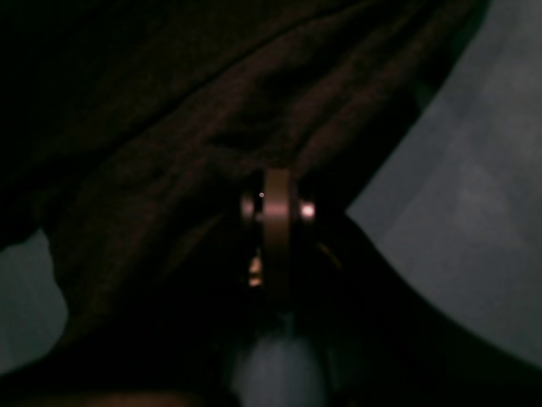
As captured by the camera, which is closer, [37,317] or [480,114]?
[480,114]

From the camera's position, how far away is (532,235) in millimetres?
80

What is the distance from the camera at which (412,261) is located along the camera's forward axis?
9.4 cm

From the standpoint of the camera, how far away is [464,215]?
0.09 meters

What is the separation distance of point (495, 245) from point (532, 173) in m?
0.02

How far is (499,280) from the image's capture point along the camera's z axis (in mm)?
83

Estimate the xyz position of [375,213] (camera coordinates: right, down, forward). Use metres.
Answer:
(0.031, 0.003, 0.096)

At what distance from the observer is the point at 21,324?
0.18 m

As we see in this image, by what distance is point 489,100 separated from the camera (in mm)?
85

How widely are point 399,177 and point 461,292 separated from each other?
36mm

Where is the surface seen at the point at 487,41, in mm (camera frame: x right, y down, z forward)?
(60, -44, 86)

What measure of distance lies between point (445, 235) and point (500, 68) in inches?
1.87

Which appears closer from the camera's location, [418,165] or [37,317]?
[418,165]

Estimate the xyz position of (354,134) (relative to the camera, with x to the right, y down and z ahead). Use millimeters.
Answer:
(25, -21, 97)

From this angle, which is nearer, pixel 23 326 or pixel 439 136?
pixel 439 136

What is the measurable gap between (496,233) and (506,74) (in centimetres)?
4.3

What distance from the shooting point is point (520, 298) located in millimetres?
81

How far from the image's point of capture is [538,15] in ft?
0.26

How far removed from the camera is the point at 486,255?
8.5 centimetres

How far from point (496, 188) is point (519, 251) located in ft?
0.06
